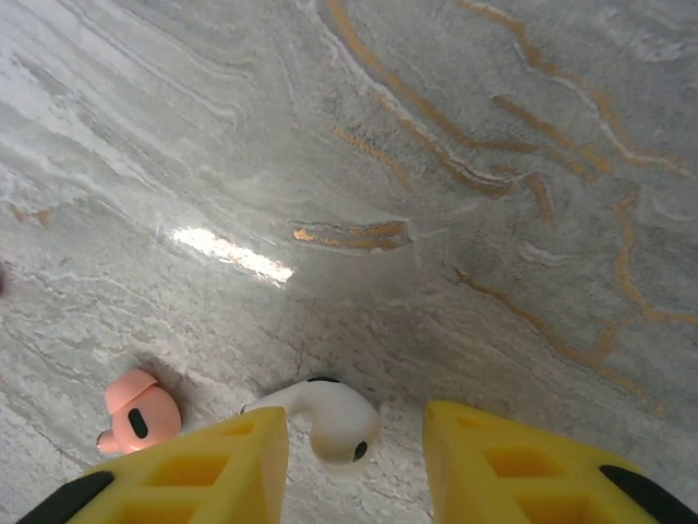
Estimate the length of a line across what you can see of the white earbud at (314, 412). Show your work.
True span ≈ 2.4 cm
Edge pixels: (283, 390), (370, 453)
Span in pixels = √((370 - 283)² + (453 - 390)²) = 107 px
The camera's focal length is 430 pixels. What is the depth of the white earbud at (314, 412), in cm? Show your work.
Distance from the camera = focal length × true span / span in pixels = 430 × 2.4 / 107 = 9.6 cm
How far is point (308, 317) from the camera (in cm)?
9.4
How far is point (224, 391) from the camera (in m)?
0.107
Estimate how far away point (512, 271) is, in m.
0.080
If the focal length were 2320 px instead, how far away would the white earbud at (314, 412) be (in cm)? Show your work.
Distance from the camera = focal length × true span / span in pixels = 2320 × 2.4 / 107 = 52.0 cm
